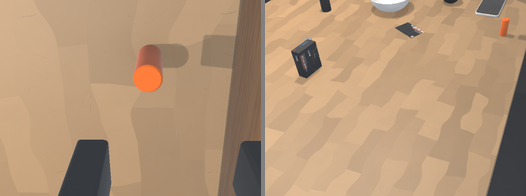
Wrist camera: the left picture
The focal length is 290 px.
> distance camera the cylinder
In millimetres, please.
Approximately 199 millimetres.
> In the left-right direction, how far is the cylinder from the fingers? In millimetres, please.
Left: 10 millimetres.
